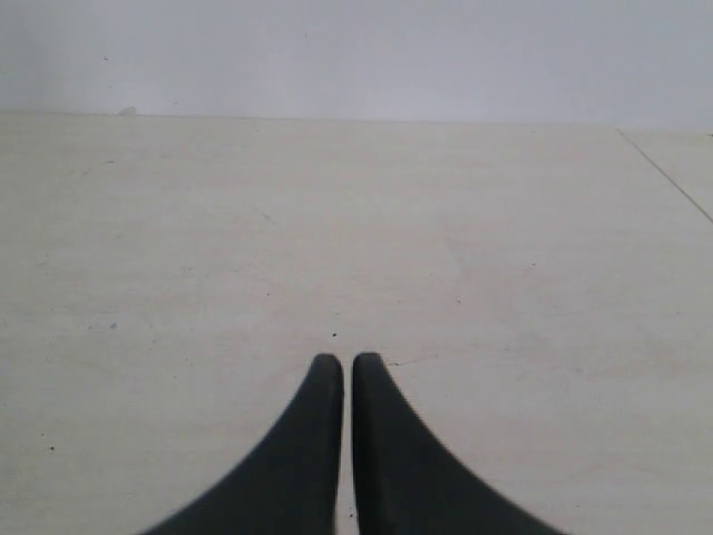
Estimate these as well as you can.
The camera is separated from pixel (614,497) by 11.2 inches.
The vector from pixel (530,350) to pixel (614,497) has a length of 4.1 inches.
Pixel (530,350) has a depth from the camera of 14.5 inches.
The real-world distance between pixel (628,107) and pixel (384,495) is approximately 28.3 inches.
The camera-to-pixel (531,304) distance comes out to 16.0 inches.
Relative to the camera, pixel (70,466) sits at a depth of 11.3 inches.
